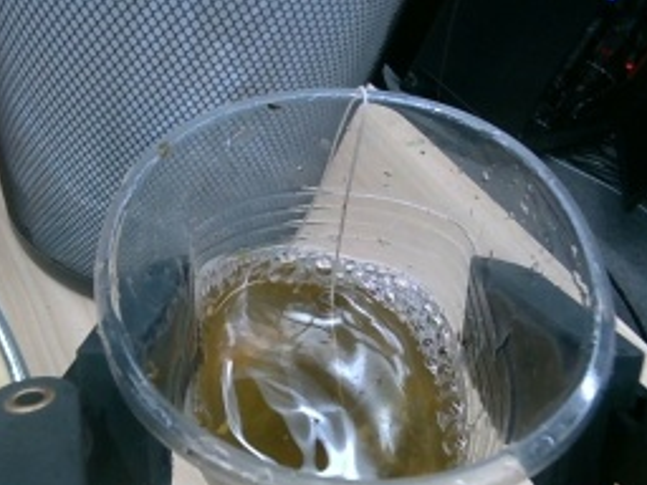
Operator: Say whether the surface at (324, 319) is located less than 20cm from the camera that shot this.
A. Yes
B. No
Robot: A
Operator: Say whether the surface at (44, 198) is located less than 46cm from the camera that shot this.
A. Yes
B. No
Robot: A
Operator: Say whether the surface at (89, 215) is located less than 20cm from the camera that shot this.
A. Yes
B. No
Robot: B
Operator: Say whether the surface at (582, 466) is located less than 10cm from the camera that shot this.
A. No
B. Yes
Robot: B
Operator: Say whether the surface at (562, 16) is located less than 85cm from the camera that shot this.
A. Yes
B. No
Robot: B
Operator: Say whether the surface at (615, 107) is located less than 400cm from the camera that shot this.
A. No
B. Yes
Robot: B
